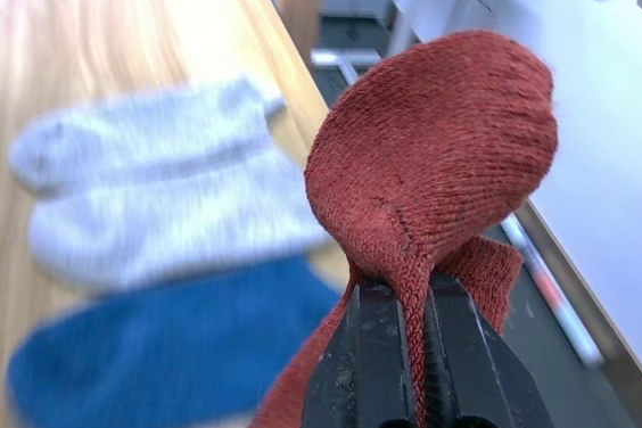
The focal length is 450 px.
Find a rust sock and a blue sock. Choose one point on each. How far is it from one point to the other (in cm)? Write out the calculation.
Rust sock: pixel (436, 145), depth ≈ 9.7 cm
Blue sock: pixel (145, 365), depth ≈ 20.7 cm
Offset across the image ≈ 14.4 cm
Depth offset = 20.7 - 9.7 = 11.0 cm
Distance = sqrt(offset across the image^2 + depth offset^2) = sqrt(14.4^2 + 11.0^2) = 18.1 cm
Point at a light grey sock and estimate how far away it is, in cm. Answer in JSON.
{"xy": [145, 136], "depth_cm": 30.6}
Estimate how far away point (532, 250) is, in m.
1.174
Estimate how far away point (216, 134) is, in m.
0.322
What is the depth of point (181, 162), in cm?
29.6
